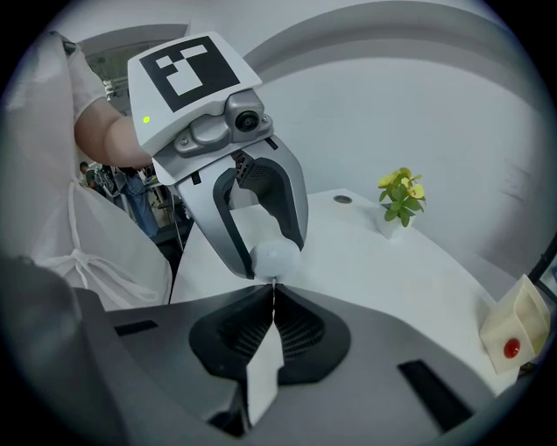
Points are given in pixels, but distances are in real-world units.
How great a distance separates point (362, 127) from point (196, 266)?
2.416ft

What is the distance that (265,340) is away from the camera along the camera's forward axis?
0.142 metres

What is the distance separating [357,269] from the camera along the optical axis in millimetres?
218

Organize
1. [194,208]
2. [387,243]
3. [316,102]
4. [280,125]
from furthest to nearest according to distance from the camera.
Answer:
[280,125] > [316,102] > [387,243] > [194,208]

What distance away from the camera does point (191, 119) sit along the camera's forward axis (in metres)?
0.078

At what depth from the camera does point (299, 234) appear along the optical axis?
0.444ft

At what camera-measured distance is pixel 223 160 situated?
0.355 feet

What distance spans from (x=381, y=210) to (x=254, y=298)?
1.104 ft

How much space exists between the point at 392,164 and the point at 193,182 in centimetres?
65.9

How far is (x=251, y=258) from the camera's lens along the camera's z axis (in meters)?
0.130

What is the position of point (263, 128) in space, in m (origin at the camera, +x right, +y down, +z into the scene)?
(-0.015, -0.090, 0.110)

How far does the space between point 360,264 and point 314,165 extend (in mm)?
598

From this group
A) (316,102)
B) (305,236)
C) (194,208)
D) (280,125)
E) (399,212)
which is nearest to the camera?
(194,208)

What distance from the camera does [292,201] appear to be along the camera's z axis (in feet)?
0.436

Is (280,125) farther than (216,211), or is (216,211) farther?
(280,125)

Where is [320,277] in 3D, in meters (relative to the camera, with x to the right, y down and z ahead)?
(0.073, 0.095, 0.217)

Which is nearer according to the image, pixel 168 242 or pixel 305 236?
pixel 305 236

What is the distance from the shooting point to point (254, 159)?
117mm

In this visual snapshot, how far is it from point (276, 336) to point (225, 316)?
15.3cm

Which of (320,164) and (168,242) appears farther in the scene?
(320,164)

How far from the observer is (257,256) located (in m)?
0.130

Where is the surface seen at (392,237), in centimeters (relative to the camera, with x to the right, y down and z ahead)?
(27.0, 3.4, 25.5)

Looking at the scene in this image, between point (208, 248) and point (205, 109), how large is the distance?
0.941 ft
